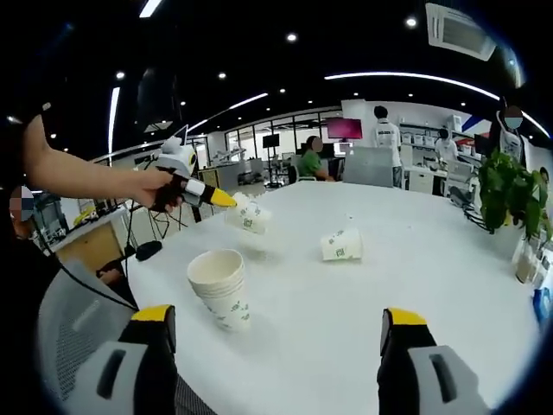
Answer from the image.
Give me the depth of the tilted cup at pixel (248, 214).
=> ~34.0 centimeters
What distance separates the spot at (264, 271) from the camera?
=> ~36.1 centimeters
What is the true 3D distance from the spot at (395, 153) to the tilted cup at pixel (248, 214)?
=> ~236.9 centimeters
How far off is the spot at (359, 188) from the spot at (208, 354)?
=> ~104.2 centimeters
